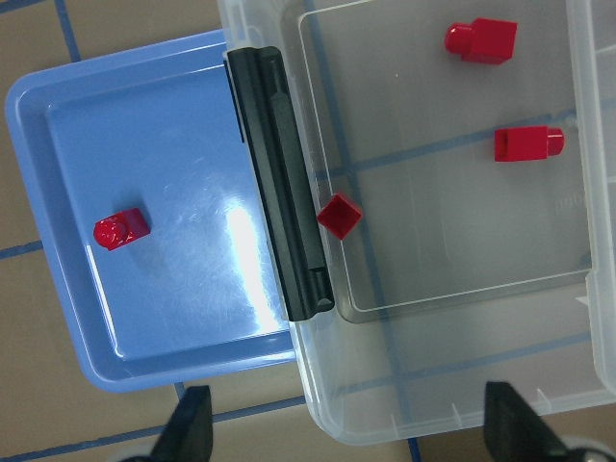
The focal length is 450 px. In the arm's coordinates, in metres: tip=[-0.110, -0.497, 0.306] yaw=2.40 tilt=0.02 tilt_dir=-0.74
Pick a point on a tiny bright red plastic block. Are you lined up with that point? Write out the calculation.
Tiny bright red plastic block: at (341, 214)
Going straight down, the gripper lands at: (335, 295)
Error right in the picture ≈ 0.008 m
Error up in the picture ≈ 0.046 m
Picture right, in the arm's axes = (cos(yaw), sin(yaw)) = (cos(2.40), sin(2.40)) = (-0.737, 0.675)
Picture up, in the arm's axes = (-sin(yaw), cos(yaw)) = (-0.675, -0.737)
Move = error right × picture right + error up × picture up = 0.008 × (-0.737, 0.675) + 0.046 × (-0.675, -0.737) = (-0.037, -0.029) m
Target = tip + move = (-0.110, -0.497) + (-0.037, -0.029) = (-0.147, -0.526) m
Length of the move = √((-0.037)² + (-0.029)²) = 0.047 m
Lined up (within 0.02 m)? 0.047 ≥ 0.02, so no
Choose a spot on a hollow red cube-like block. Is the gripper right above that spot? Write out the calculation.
Hollow red cube-like block: at (125, 226)
Going straight down, the gripper lands at: (335, 295)
Error right in the picture ≈ -0.200 m
Error up in the picture ≈ 0.036 m
Picture right, in the arm's axes = (cos(yaw), sin(yaw)) = (cos(2.40), sin(2.40)) = (-0.737, 0.675)
Picture up, in the arm's axes = (-sin(yaw), cos(yaw)) = (-0.675, -0.737)
Move = error right × picture right + error up × picture up = -0.200 × (-0.737, 0.675) + 0.036 × (-0.675, -0.737) = (0.123, -0.162) m
Target = tip + move = (-0.110, -0.497) + (0.123, -0.162) = (0.013, -0.659) m
Length of the move = √(0.123² + (-0.162)²) = 0.203 m
Lined up (within 0.02 m)? 0.203 ≥ 0.02, so no
